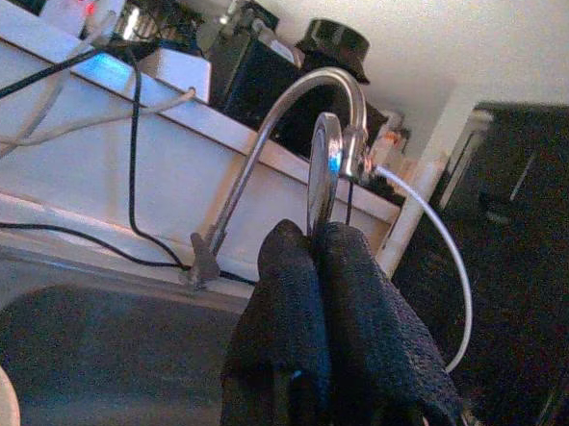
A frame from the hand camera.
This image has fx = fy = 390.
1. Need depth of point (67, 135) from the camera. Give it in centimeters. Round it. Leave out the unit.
45
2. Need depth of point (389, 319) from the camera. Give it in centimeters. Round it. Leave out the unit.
6
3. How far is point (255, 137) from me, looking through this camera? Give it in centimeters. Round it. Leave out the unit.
55
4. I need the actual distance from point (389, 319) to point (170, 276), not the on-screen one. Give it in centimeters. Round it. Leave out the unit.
51
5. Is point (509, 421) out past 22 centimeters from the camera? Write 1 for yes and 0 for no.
1
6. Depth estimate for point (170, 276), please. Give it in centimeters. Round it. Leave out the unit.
54
